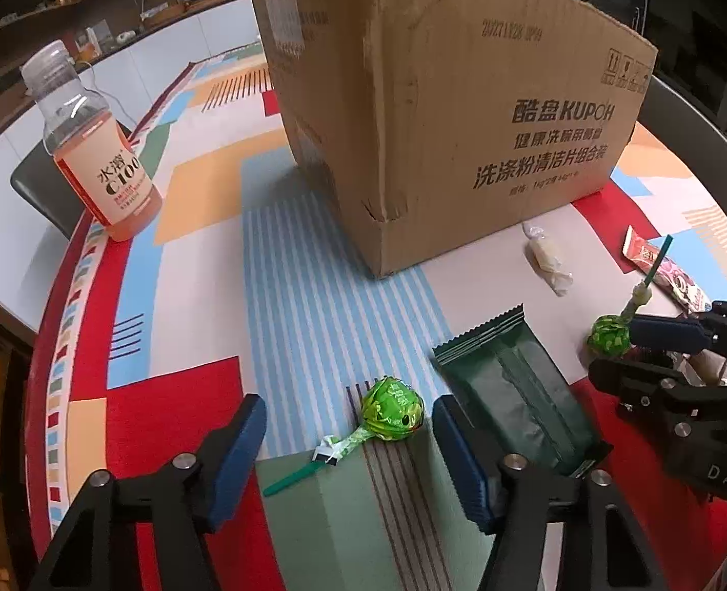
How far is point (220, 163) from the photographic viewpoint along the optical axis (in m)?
0.262

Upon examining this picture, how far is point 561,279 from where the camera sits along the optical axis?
16.2 centimetres

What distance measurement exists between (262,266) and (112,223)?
15.9 cm

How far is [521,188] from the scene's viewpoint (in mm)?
155

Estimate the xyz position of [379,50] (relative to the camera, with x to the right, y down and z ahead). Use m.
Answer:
(0.005, -0.070, 0.070)

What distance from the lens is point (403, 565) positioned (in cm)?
9.4

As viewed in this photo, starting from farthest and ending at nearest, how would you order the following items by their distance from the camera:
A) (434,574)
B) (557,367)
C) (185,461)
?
(557,367), (434,574), (185,461)

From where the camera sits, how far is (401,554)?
0.319 feet

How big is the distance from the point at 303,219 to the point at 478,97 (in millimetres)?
139

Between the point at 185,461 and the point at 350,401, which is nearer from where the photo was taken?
the point at 185,461

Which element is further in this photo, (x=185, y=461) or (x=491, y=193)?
(x=491, y=193)

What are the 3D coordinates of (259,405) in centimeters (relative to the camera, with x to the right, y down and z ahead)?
(-3.8, 4.0, 10.7)

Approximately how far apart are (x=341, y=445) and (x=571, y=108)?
0.644 feet

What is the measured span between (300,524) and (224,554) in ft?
0.139

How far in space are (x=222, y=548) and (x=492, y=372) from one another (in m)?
0.150

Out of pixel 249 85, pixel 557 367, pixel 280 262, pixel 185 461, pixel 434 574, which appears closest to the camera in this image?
pixel 185 461

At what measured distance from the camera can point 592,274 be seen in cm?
16.7

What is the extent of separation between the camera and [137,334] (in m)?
0.164

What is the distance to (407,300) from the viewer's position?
165 millimetres

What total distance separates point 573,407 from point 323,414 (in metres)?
0.117

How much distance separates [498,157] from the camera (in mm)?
127

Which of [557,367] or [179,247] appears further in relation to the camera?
[179,247]

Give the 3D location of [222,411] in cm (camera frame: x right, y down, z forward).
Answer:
(-6.9, 5.6, 13.7)
